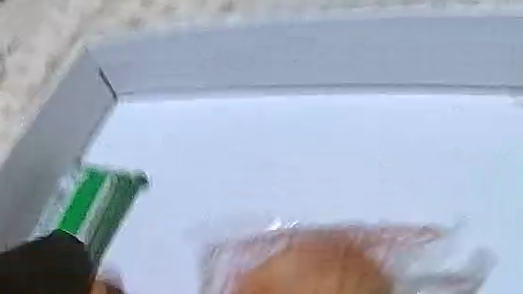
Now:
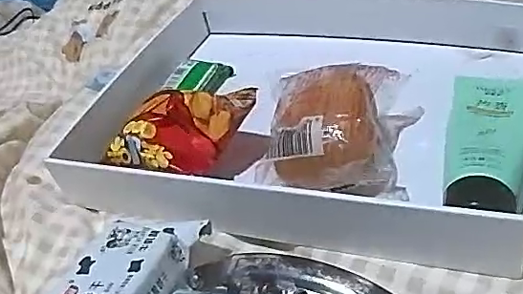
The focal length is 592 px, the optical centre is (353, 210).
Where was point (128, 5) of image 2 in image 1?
[18, 59]
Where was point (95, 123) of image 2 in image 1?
out of view
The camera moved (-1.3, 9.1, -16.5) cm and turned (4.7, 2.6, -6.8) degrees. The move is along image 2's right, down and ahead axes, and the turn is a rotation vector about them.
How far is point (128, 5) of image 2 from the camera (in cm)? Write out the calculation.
Same point in image 1: (18, 59)
Lens distortion: too large to triangulate
Estimated depth ≈ 48.9 cm
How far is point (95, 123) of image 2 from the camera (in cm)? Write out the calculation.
Same point in image 1: out of view, so can't triangulate
Estimated depth ≈ 34.0 cm
